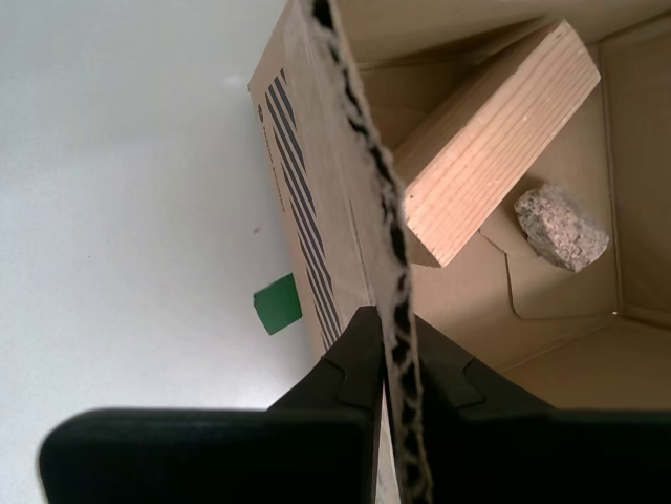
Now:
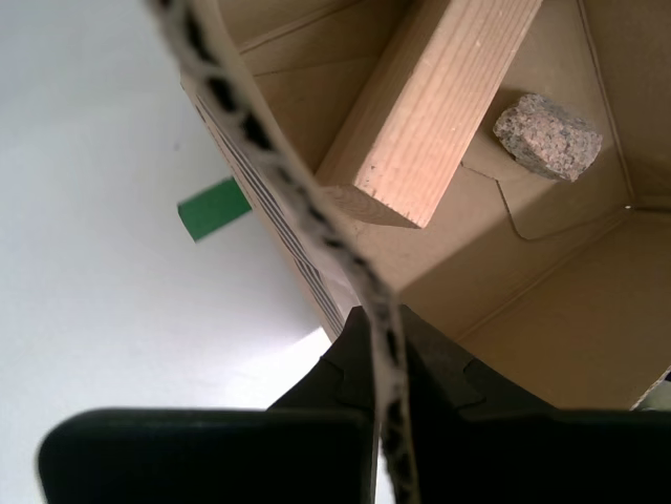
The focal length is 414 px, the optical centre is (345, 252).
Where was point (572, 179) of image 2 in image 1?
[576, 269]
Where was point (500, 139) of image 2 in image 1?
[519, 215]
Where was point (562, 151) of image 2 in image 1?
[572, 241]
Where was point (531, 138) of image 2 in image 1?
[547, 220]
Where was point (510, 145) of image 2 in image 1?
[526, 223]
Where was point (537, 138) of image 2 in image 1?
[553, 222]
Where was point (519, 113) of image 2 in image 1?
[541, 196]
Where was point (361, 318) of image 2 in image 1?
on the gripper
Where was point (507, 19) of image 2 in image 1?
[552, 106]
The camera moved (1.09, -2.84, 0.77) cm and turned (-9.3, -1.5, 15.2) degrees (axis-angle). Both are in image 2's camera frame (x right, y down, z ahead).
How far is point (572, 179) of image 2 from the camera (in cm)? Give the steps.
Match in image 1: (576, 269)
Lens distortion: small
Corrected for the turn = (576, 269) rotated by (9.3, 1.5, -15.2) degrees = (582, 137)
Disparity in y = 137 − 179 = -42 px
Pixels from centre = 137 − 252 = -115 px
Depth = (focal length × move down − pixels from centre × move ahead) / disparity = (414 × (-2.84) − (-115) × 0.77) / (-42) = (-1175.76 − (-88.55)) / (-42) = -1087.21 / (-42) = 25.9 cm
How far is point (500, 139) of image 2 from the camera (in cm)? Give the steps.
Match in image 1: (519, 215)
Lens distortion: small
Corrected for the turn = (519, 215) rotated by (9.3, 1.5, -15.2) degrees = (513, 97)
Disparity in y = 97 − 139 = -42 px
Pixels from centre = 97 − 252 = -155 px
Depth = (focal length × move down − pixels from centre × move ahead) / disparity = (414 × (-2.84) − (-155) × 0.77) / (-42) = (-1175.76 − (-119.35)) / (-42) = -1056.41 / (-42) = 25.2 cm
